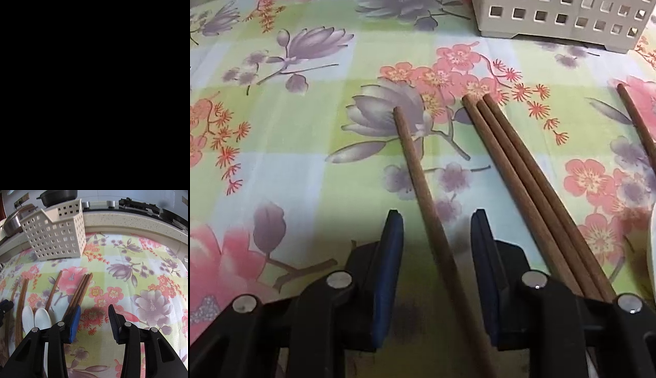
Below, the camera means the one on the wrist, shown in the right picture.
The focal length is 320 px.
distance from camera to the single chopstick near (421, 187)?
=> 14.7 cm
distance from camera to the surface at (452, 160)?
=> 15.6 cm
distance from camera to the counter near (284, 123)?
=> 16.7 cm
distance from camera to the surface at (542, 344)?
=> 5.8 cm
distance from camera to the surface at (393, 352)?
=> 11.0 cm
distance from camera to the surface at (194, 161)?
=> 15.3 cm
